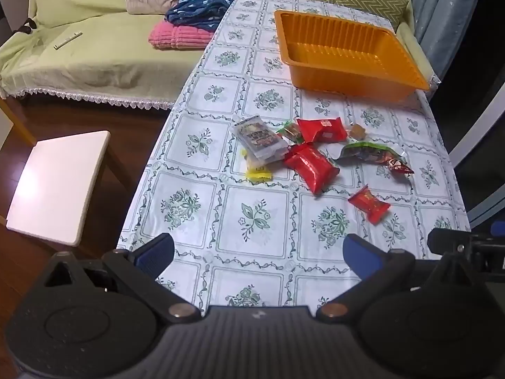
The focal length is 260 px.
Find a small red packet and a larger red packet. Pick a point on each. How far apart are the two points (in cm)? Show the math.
Small red packet: at (369, 203), depth: about 29.5 cm
Larger red packet: at (311, 165), depth: about 30.7 cm
Difference in the image plane: about 8.5 cm
Depth difference = 30.7 - 29.5 = 1.2 cm
Total distance = sqrt(difference in the image plane^2 + depth difference^2) = sqrt(8.5^2 + 1.2^2) = 8.6 cm
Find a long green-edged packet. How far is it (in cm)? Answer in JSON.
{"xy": [373, 154], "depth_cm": 33.2}
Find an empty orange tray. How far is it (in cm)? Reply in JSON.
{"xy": [349, 56], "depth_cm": 49.9}
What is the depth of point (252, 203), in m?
0.303
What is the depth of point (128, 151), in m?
1.244
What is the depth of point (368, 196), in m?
0.298
